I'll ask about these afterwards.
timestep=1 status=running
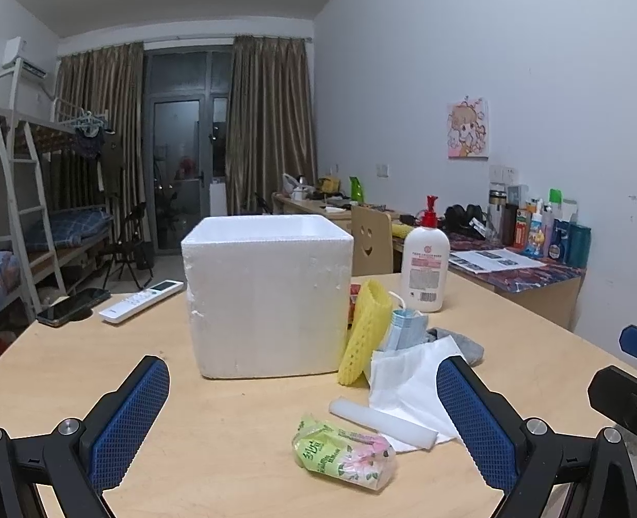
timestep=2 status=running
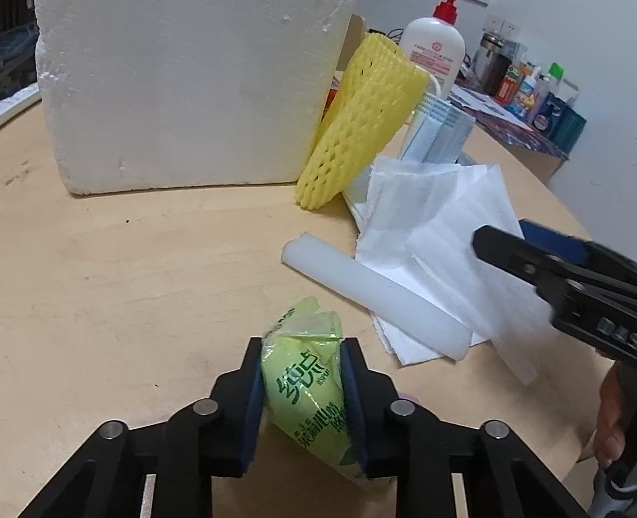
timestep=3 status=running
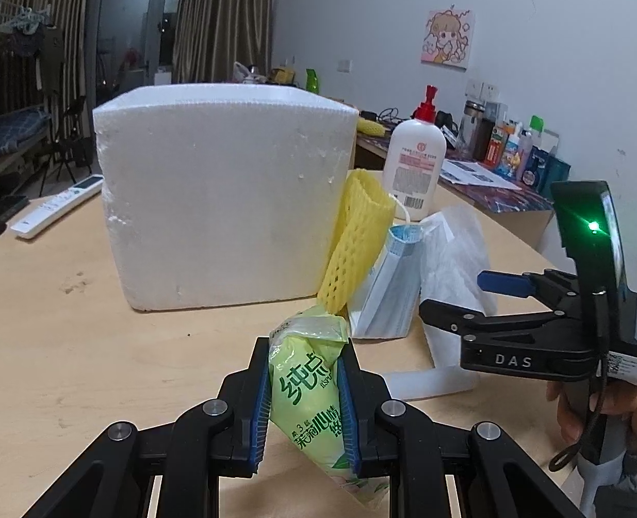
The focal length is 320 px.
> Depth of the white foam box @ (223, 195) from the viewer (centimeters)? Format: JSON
{"result_cm": 19.5}
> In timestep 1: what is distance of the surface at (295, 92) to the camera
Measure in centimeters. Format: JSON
{"result_cm": 348.2}
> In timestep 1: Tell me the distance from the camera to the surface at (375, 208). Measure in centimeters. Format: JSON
{"result_cm": 197.5}
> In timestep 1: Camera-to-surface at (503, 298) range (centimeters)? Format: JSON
{"result_cm": 58.2}
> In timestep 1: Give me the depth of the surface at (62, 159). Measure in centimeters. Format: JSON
{"result_cm": 276.1}
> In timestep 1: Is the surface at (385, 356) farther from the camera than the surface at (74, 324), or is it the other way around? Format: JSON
{"result": "surface at (74, 324)"}
